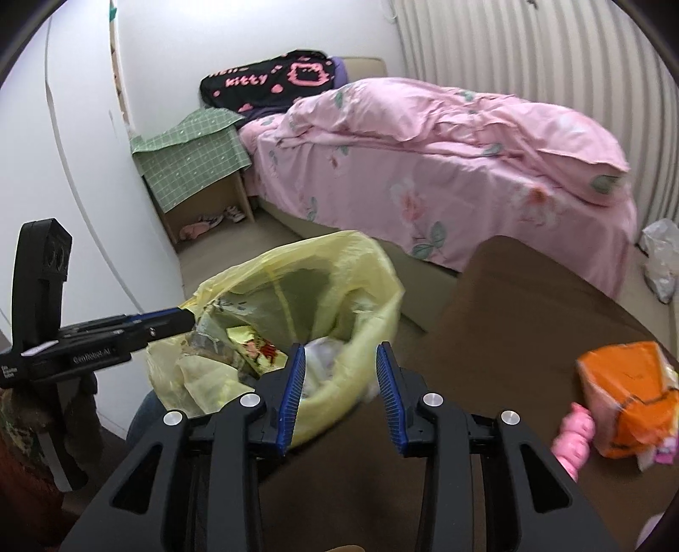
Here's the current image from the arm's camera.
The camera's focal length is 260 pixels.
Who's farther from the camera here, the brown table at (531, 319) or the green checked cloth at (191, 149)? the green checked cloth
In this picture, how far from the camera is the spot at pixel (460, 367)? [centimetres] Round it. 20 cm
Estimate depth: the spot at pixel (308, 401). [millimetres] 171 mm
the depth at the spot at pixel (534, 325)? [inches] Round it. 8 in
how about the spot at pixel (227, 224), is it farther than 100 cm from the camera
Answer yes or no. yes
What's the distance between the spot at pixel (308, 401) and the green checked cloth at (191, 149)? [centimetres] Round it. 155 cm
